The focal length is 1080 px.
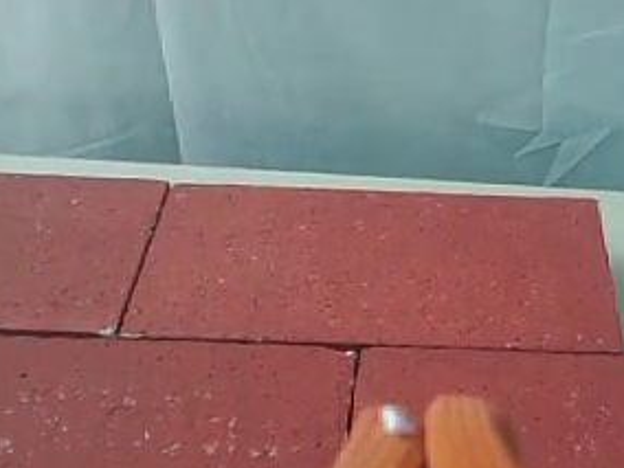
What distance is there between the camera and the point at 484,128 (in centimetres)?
71.0

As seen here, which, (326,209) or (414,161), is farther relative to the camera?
(414,161)

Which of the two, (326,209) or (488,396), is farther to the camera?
(326,209)

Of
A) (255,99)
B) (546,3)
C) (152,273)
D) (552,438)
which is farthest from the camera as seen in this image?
(255,99)

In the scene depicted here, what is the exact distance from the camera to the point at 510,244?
0.556 meters

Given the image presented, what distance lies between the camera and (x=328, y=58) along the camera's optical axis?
2.272 ft

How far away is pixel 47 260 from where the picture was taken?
55.7cm

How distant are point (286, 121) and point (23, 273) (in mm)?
236

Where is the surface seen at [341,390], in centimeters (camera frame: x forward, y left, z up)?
(48.6, -1.3, -6.9)

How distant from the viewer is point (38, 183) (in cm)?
60.5

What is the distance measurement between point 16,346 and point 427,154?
0.318 meters

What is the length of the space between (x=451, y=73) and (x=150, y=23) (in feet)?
0.632

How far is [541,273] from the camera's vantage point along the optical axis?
1.765 feet

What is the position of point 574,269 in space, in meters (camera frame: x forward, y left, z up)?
(0.540, -0.133, -0.018)

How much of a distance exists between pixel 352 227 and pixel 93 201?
0.139 metres

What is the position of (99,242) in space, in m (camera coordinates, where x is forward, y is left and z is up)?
(0.565, 0.106, -0.004)

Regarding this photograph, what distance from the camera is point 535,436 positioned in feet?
1.511

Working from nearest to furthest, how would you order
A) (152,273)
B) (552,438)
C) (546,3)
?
1. (552,438)
2. (152,273)
3. (546,3)

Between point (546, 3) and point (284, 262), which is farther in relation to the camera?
point (546, 3)

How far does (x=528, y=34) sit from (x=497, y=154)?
94 millimetres

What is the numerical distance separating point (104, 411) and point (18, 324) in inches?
2.80

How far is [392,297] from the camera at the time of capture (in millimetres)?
529

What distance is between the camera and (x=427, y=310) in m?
0.520
